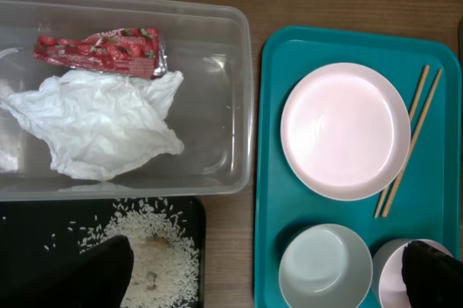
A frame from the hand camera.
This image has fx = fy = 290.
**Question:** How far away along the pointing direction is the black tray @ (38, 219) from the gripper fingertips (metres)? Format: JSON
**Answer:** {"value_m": 0.195}

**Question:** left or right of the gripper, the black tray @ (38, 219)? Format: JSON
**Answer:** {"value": "left"}

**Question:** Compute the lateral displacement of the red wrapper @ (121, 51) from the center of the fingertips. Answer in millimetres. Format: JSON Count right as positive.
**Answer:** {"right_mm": -167}

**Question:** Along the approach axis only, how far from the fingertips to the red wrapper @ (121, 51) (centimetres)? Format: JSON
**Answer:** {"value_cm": 26.7}

